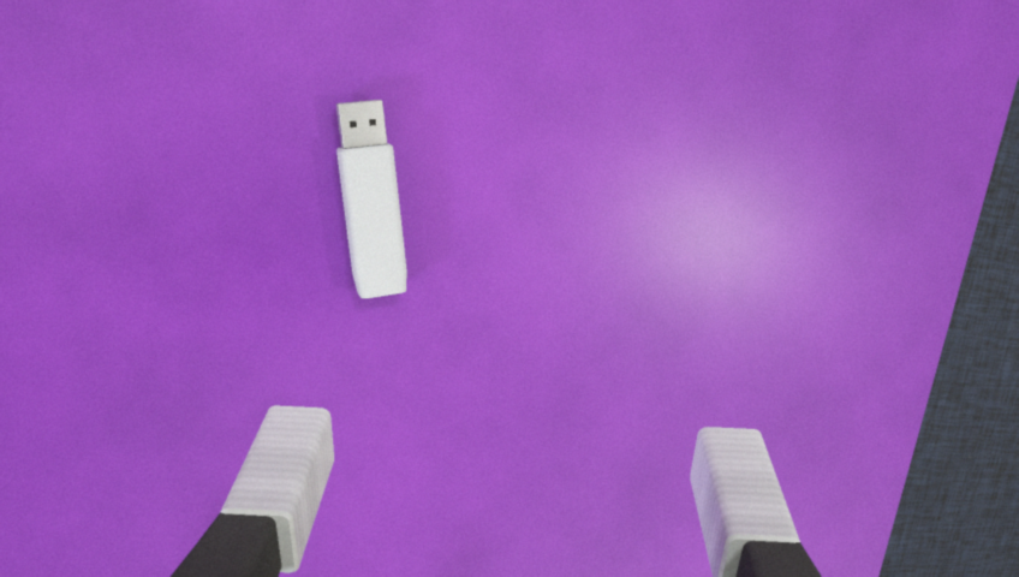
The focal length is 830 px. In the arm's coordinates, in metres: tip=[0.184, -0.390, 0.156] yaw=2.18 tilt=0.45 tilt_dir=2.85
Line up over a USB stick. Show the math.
USB stick: pixel (370, 200)
Going straight down, the gripper lands at: (387, 292)
Gap right in the image ≈ -0.007 m
Gap up in the image ≈ 0.028 m
Image right, in the arm's axes = (cos(yaw), sin(yaw)) = (cos(2.18), sin(2.18)) = (-0.572, 0.820)
Image up, in the arm's axes = (-sin(yaw), cos(yaw)) = (-0.820, -0.572)
Move = gap right × image right + gap up × image up = -0.007 × (-0.572, 0.820) + 0.028 × (-0.820, -0.572) = (-0.019, -0.022) m
Target = tip + move = (0.184, -0.390) + (-0.019, -0.022) = (0.165, -0.412) m
Length of the move = √((-0.019)² + (-0.022)²) = 0.029 m
Lined up before the move (within 0.02 m)? 0.029 ≥ 0.02, so no
